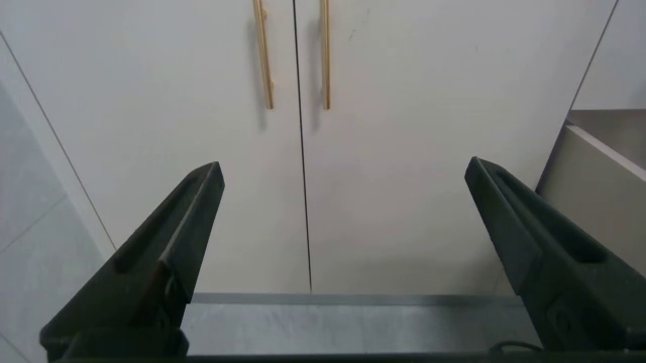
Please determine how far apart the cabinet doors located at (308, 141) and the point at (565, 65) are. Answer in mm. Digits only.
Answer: 380
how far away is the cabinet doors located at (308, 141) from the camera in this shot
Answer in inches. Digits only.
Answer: 20.4
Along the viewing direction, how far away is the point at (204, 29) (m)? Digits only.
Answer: 0.426
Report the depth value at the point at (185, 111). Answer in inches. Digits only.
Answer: 19.3
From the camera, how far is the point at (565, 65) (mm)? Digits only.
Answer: 440
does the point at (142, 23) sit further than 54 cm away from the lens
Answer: No.
